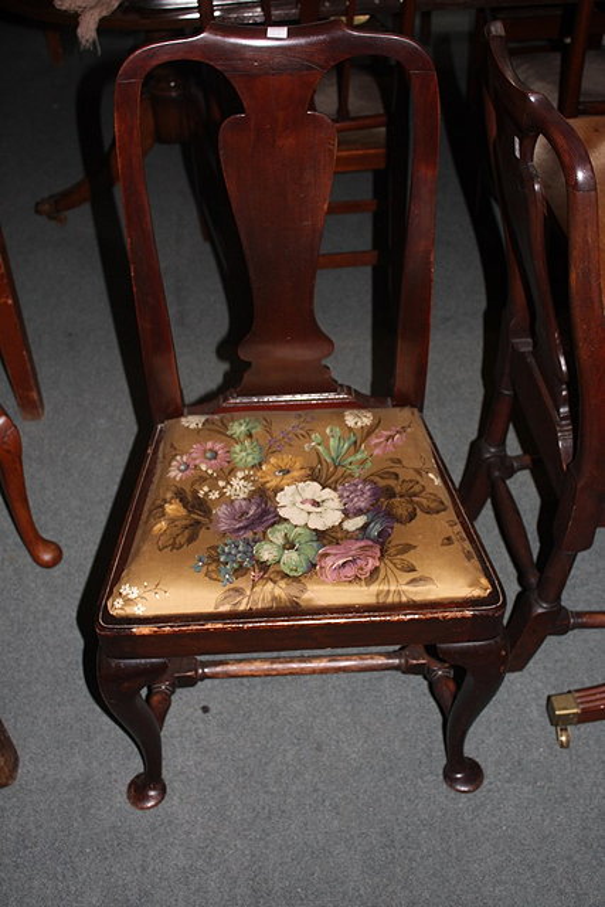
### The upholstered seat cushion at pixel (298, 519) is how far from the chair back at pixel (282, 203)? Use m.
0.426 m

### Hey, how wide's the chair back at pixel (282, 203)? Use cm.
41.0 cm

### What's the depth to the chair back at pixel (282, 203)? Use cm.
180.2 cm

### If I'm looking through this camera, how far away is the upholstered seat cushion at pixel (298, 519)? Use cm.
177.7 cm

